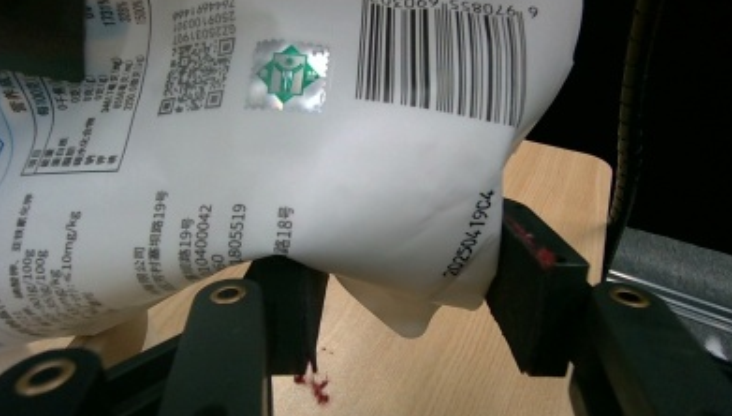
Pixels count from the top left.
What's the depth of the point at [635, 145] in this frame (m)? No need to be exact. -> 0.24
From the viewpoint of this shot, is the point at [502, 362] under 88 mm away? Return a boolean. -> false
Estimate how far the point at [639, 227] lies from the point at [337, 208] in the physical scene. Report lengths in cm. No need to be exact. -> 140
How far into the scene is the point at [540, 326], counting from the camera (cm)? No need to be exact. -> 7
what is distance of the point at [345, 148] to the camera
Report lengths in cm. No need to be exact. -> 7
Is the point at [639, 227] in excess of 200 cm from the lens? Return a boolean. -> false
